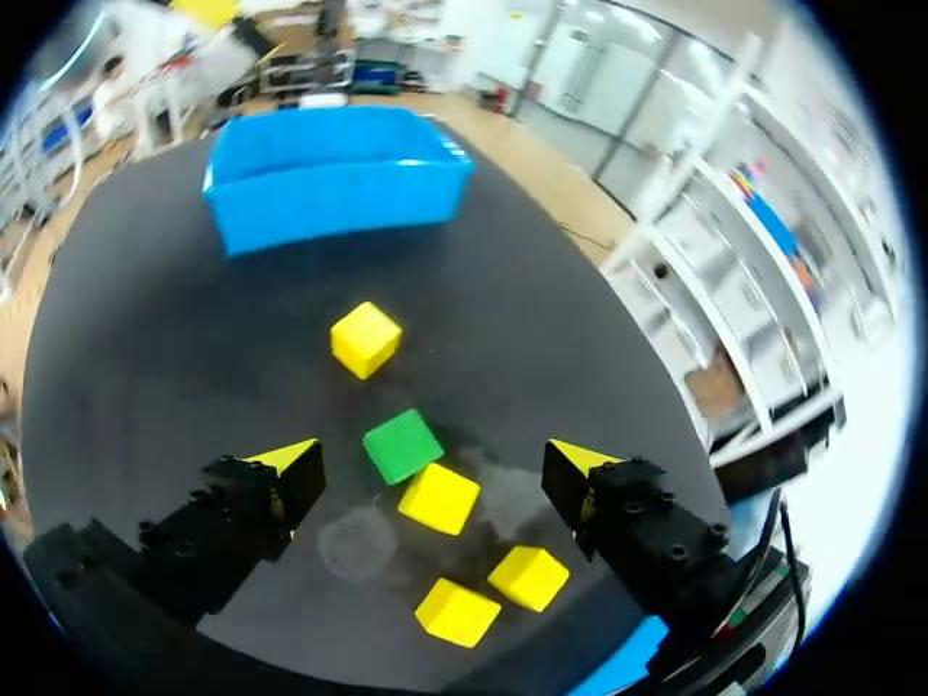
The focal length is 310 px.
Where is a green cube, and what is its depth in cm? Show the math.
Location: (403, 444)
Edge pixels: (385, 420), (418, 472)
Apparent span = √((418 - 385)² + (472 - 420)²) = 62 px
Physical span ≈ 3.1 cm
Depth = focal length · physical span / apparent span = 310 · 3.1 / 62 = 15.5 cm
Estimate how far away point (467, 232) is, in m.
0.29
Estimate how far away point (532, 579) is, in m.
0.12
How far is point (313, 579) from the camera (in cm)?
11.6
